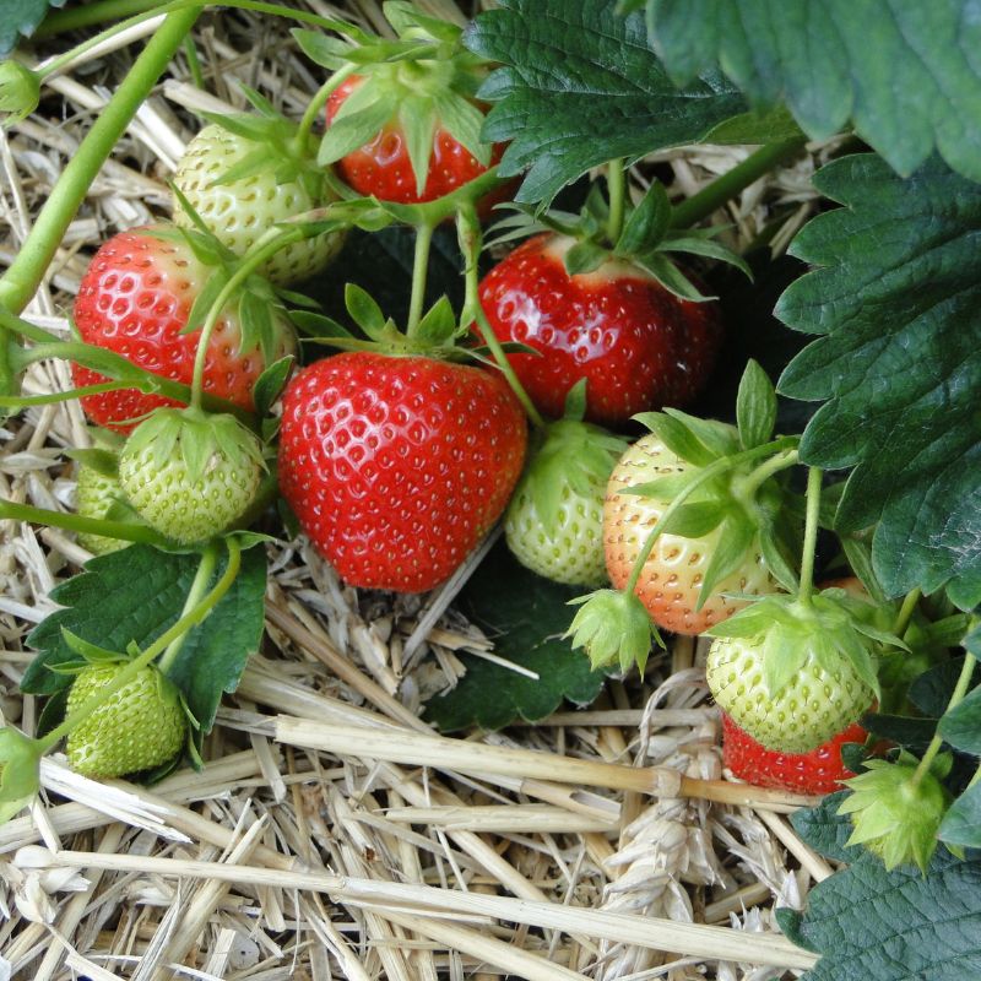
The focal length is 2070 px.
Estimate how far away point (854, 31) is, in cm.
26.0
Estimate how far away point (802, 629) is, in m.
0.284
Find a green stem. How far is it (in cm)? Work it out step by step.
Pixel: (476, 308)
Edge pixels: (461, 207), (537, 428)
Size in the image = sqrt((537 - 461)^2 + (428 - 207)^2) = 234 px
True size ≈ 3.6 cm
Depth = focal length * true size / size in the image = 2070 * 3.6 / 234 = 31.8 cm
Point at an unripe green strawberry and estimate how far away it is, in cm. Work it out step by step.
Pixel: (796, 667)
Edge pixels: (713, 694), (894, 638)
Size in the image = sqrt((894 - 713)^2 + (694 - 638)^2) = 189 px
True size ≈ 2.6 cm
Depth = focal length * true size / size in the image = 2070 * 2.6 / 189 = 28.5 cm
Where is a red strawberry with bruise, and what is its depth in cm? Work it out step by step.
Pixel: (397, 462)
Edge pixels: (280, 480), (525, 445)
Size in the image = sqrt((525 - 280)^2 + (480 - 445)^2) = 247 px
True size ≈ 3.8 cm
Depth = focal length * true size / size in the image = 2070 * 3.8 / 247 = 31.8 cm
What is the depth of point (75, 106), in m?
0.382
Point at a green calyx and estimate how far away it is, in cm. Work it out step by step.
Pixel: (627, 243)
Edge pixels: (497, 223), (747, 265)
Size in the image = sqrt((747 - 497)^2 + (265 - 223)^2) = 254 px
True size ≈ 4.0 cm
Depth = focal length * true size / size in the image = 2070 * 4.0 / 254 = 32.6 cm
